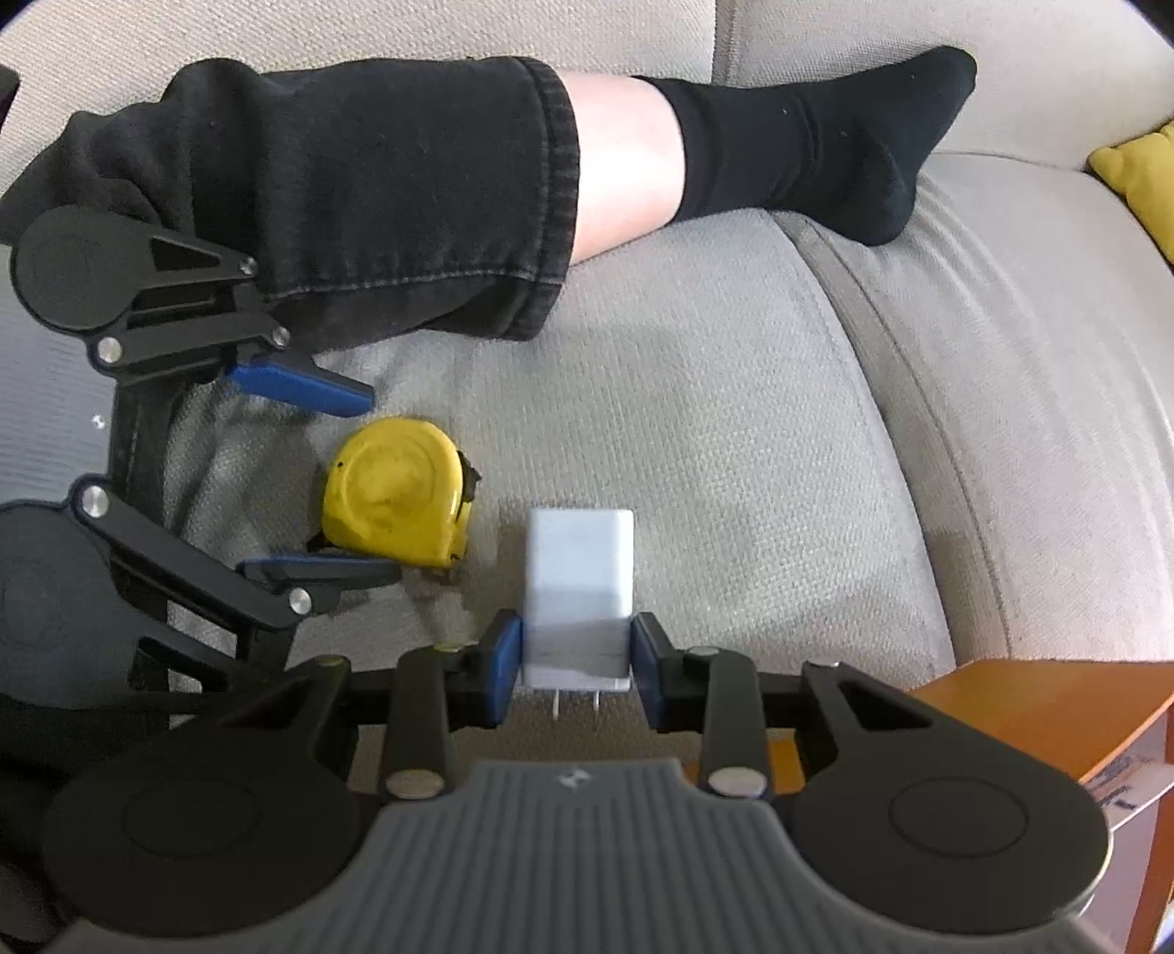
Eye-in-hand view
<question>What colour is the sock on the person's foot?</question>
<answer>Black</answer>
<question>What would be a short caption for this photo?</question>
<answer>Gripper holding a charger above a sofa</answer>
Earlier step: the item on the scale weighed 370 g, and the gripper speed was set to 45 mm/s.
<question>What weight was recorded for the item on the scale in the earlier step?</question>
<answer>370 g</answer>
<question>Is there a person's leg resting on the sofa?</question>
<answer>Yes, there is</answer>
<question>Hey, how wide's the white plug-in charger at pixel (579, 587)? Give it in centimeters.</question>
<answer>2.8 centimetres</answer>
